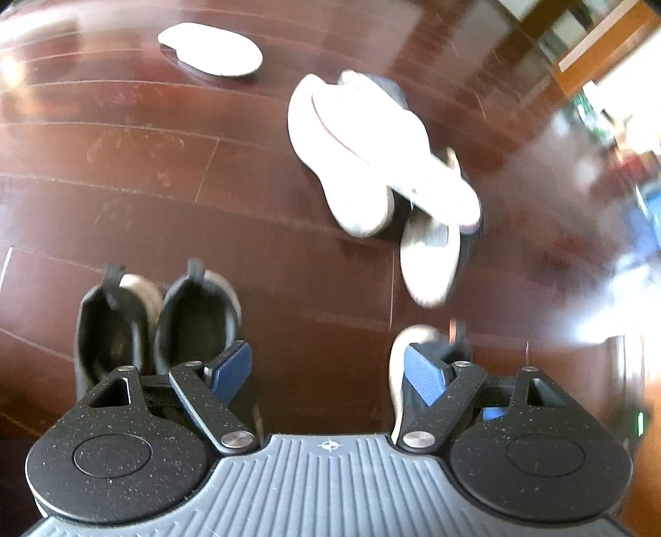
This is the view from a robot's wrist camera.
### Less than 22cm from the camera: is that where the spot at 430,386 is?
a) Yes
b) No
a)

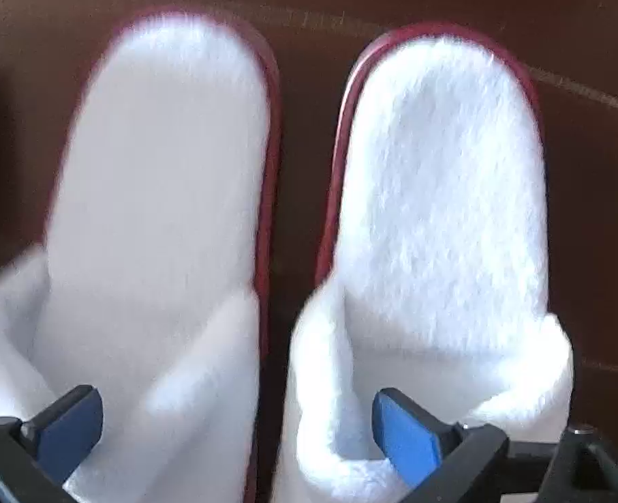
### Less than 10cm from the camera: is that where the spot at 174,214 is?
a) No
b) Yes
a)

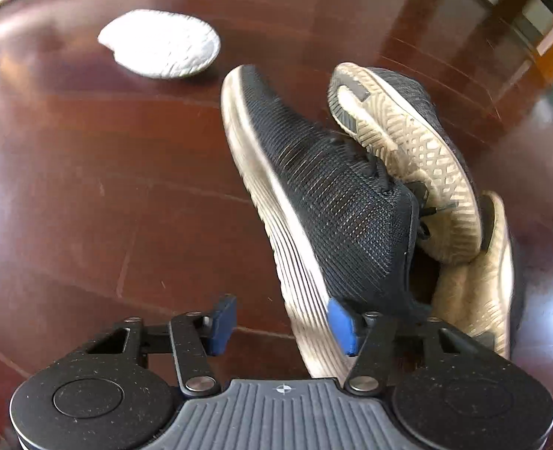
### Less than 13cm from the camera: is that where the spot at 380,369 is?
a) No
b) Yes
b)

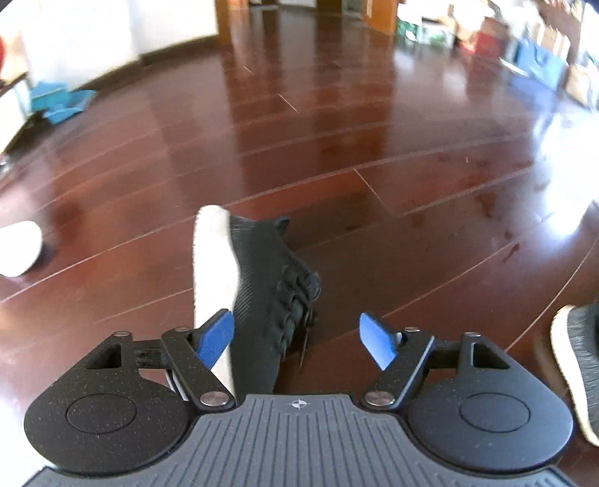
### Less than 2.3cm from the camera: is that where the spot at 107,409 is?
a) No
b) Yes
a)

